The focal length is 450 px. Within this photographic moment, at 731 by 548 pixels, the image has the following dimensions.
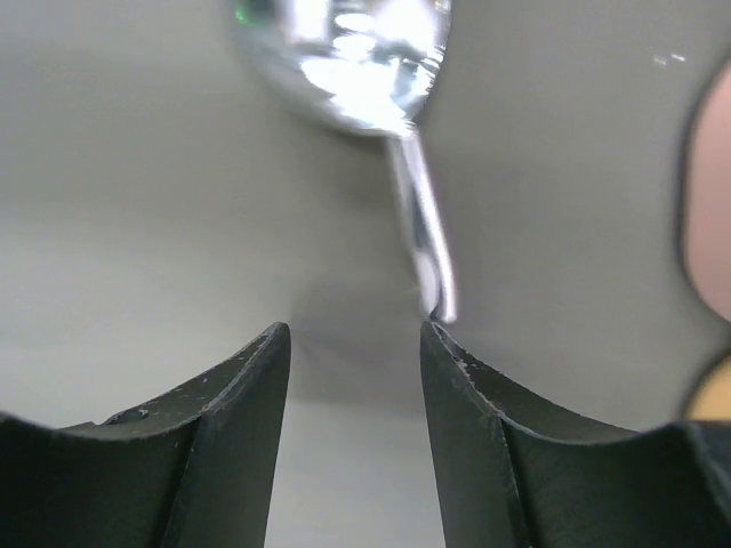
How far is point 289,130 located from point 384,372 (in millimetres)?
90

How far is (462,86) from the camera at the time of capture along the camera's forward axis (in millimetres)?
134

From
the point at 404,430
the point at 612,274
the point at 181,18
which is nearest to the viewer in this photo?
the point at 181,18

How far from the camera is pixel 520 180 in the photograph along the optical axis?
14.3 centimetres

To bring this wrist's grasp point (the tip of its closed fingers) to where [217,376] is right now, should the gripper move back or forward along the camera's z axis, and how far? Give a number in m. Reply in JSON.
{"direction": "back", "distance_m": 0.048}

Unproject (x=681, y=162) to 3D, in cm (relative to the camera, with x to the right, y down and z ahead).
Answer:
(10.1, -3.7, 14.1)

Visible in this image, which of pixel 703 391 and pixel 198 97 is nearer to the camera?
pixel 198 97

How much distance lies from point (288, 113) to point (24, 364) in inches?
5.25

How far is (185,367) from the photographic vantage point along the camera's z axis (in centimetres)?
16.3

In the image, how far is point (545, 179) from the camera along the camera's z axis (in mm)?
143

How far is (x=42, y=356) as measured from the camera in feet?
0.530

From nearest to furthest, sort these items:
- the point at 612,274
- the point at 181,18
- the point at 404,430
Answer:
1. the point at 181,18
2. the point at 612,274
3. the point at 404,430

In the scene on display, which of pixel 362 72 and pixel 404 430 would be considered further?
pixel 404 430

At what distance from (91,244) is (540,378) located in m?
0.165

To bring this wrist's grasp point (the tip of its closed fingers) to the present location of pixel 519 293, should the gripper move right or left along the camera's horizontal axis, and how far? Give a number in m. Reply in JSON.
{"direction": "right", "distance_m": 0.057}

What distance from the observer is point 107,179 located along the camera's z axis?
14.1 cm

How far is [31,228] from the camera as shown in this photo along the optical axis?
14.6 centimetres

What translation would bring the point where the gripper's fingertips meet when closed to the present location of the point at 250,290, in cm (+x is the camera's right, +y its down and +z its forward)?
(-3.6, -1.6, 0.5)

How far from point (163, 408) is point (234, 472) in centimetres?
1.8

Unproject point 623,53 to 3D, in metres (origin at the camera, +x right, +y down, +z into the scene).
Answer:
(0.076, -0.067, 0.131)

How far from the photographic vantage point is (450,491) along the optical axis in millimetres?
99

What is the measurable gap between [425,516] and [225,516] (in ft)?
0.438

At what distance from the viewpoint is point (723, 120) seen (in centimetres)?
11.6

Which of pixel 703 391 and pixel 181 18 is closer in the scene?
pixel 181 18

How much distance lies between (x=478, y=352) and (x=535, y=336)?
2.1cm

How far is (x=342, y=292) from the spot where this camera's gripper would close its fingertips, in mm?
17

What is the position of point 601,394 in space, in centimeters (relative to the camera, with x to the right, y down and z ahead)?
(9.0, 4.4, 16.9)
